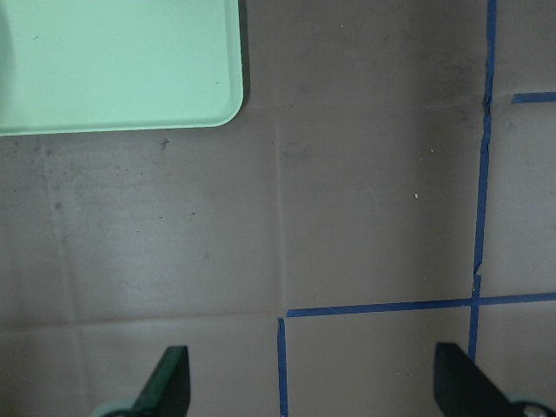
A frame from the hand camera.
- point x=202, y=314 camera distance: 48cm
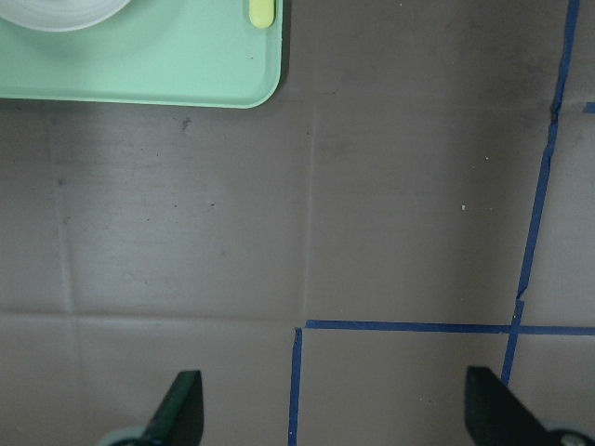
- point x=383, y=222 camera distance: 44cm
